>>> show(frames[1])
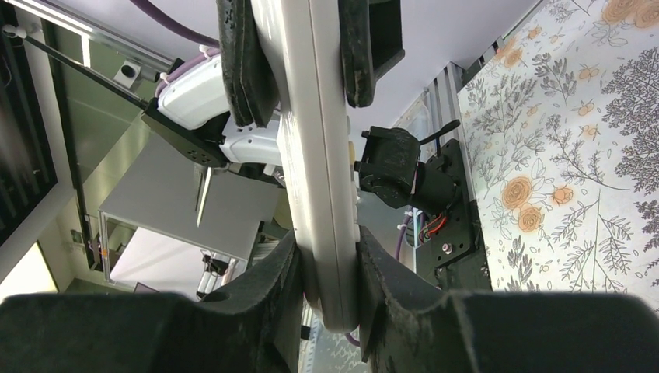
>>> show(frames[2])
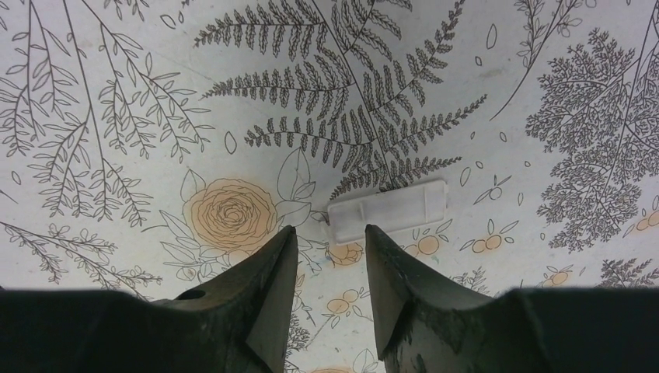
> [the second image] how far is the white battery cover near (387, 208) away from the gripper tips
2.8 cm
